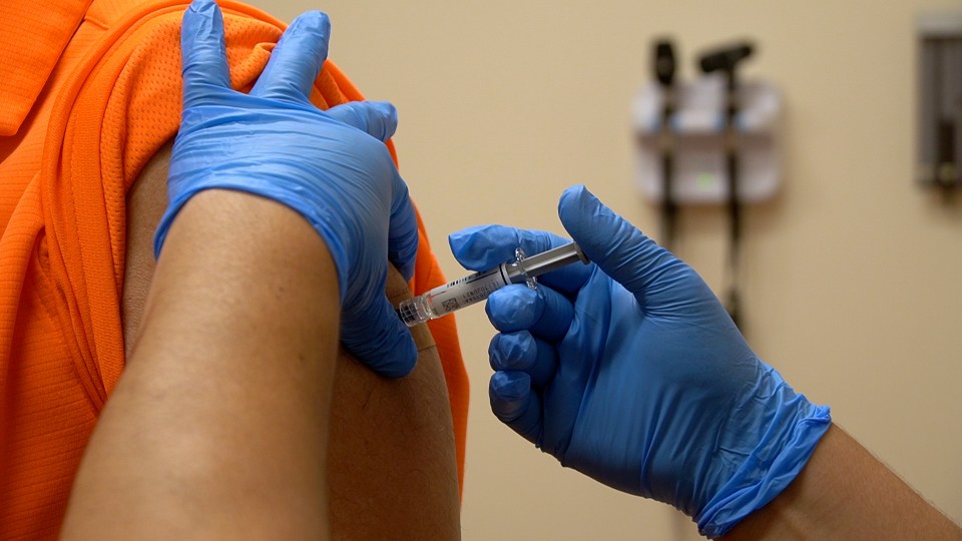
> Tell me how far into the scene the syringe near (486,283) sits, measured from the camera.
About 26.3 inches.
> What depth would a depth sensor at the camera report for the label on syringe near (465,291)?
About 26.0 inches.
> Let me know the depth of point (60,226).
About 23.4 inches.
> Please give distance of the syringe near (486,283) from the label on syringe near (465,291).
About 0.5 inches.
> What's the range from the camera to point (585,233)?
About 25.4 inches.
> Distance of point (172,109) from the lens?
About 24.2 inches.
> Distance of point (36,26) from the lens?
About 25.4 inches.
